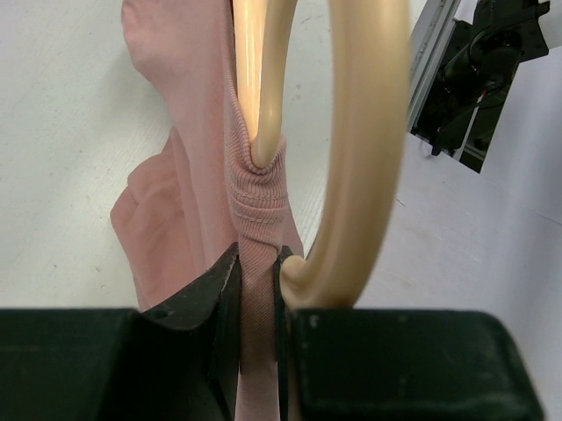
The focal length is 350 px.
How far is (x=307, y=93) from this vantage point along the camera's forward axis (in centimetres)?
45.6

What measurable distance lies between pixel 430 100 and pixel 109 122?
424 millimetres

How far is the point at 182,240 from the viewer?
0.368m

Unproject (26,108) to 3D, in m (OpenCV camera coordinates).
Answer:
(-0.290, -0.123, 0.398)

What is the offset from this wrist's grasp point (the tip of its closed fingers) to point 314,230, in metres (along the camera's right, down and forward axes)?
(0.055, 0.003, 0.274)

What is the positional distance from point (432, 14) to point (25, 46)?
1.832 ft

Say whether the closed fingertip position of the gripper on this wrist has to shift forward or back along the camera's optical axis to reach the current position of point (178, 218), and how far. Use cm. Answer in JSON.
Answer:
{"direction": "forward", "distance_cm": 22.4}

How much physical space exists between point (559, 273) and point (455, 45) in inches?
13.94

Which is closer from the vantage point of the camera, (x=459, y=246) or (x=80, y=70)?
(x=80, y=70)

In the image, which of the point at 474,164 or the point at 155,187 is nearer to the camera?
the point at 155,187

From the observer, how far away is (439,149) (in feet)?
1.531

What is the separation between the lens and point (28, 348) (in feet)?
0.107

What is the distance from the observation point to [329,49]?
473 millimetres

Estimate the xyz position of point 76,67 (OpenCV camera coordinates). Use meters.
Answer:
(-0.241, -0.179, 0.417)

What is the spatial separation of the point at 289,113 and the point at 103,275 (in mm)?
296

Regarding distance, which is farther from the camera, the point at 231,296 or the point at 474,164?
the point at 474,164

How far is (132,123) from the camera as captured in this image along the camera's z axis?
0.414m

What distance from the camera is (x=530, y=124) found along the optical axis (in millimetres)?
505

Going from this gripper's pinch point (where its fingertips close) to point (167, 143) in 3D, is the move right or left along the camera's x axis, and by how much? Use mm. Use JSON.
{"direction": "left", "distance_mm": 122}

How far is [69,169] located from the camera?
15.49 inches

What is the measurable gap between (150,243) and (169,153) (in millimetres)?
106

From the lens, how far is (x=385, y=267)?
1.402ft

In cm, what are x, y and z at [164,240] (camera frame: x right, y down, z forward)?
(-11.9, 2.9, 37.4)

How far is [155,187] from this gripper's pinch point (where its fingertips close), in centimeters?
26.8

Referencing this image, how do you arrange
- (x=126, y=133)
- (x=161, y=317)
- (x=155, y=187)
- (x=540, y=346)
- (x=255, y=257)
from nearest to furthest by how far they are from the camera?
(x=161, y=317), (x=255, y=257), (x=155, y=187), (x=126, y=133), (x=540, y=346)

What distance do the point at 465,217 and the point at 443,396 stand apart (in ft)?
1.615

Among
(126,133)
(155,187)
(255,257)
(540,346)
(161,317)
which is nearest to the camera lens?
(161,317)
